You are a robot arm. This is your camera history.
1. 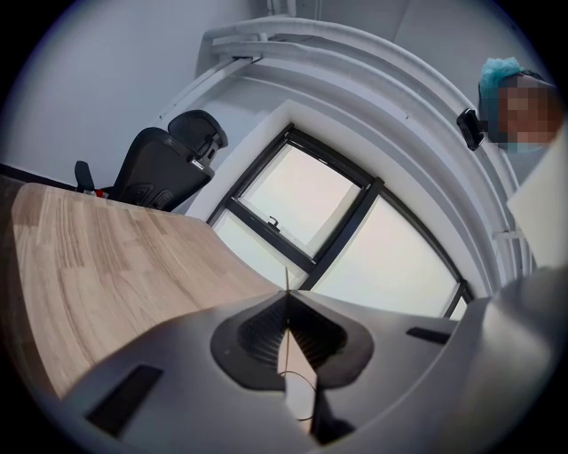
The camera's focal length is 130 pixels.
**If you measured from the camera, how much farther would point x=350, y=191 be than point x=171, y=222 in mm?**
564

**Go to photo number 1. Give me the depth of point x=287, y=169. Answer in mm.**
1027

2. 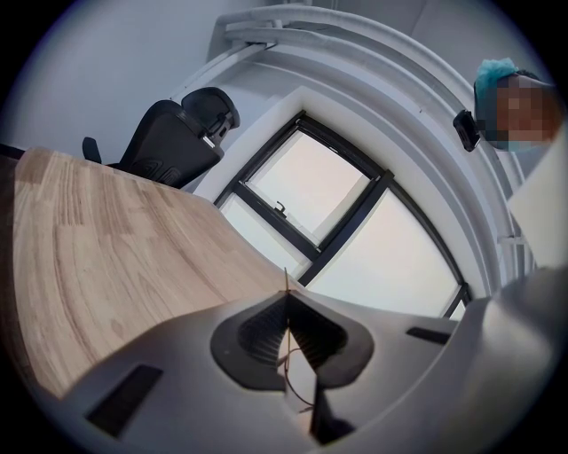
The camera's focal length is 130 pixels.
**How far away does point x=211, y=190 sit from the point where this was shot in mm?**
821

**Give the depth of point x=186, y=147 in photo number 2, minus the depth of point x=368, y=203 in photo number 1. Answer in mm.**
-445

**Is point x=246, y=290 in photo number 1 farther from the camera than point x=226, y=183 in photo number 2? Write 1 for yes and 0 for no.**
0

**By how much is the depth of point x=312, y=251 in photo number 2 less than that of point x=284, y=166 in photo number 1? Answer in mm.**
142

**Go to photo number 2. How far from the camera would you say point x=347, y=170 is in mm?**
938

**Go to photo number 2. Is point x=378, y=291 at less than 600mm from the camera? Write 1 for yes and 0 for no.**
0

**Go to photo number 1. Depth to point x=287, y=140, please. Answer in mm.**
993

